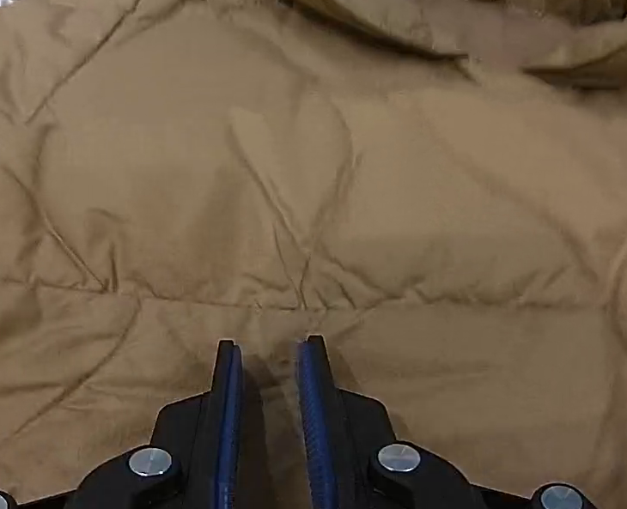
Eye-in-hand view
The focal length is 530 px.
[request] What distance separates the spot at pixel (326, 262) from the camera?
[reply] About 13 centimetres from the camera.
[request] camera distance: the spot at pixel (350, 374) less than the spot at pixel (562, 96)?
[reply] yes
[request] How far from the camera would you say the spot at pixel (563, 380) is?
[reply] Roughly 12 centimetres.
